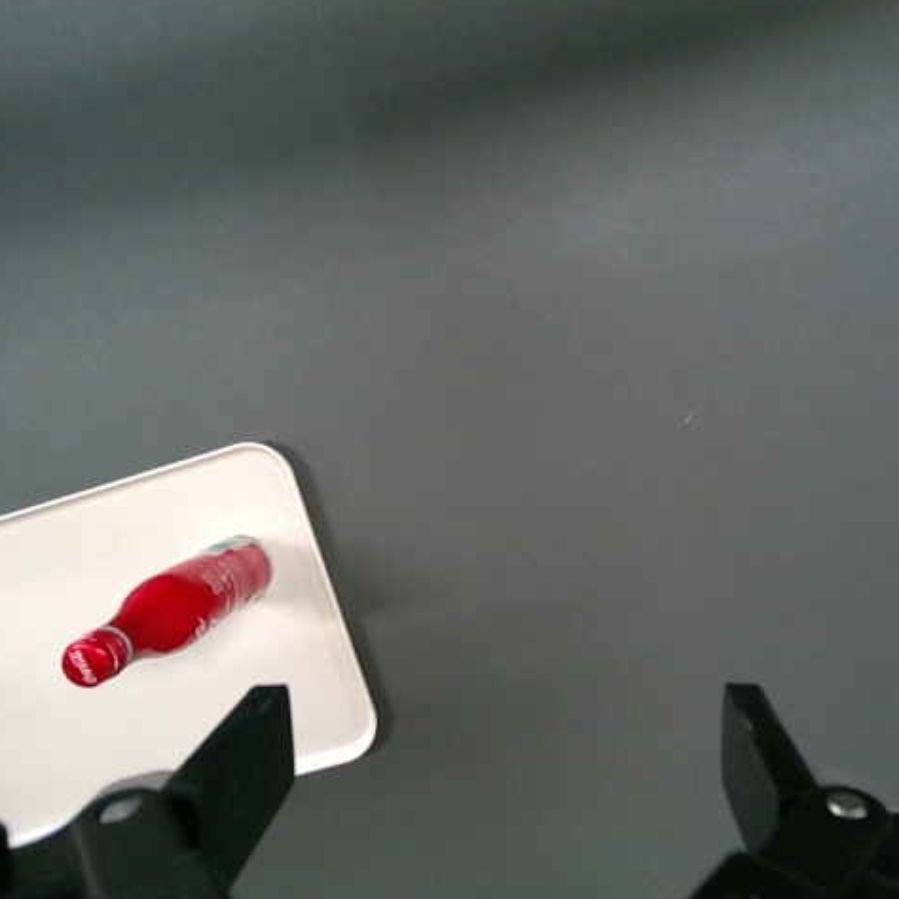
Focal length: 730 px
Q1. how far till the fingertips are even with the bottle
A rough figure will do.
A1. 29 centimeters

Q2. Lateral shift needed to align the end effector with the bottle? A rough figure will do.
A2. Left by 23 centimeters

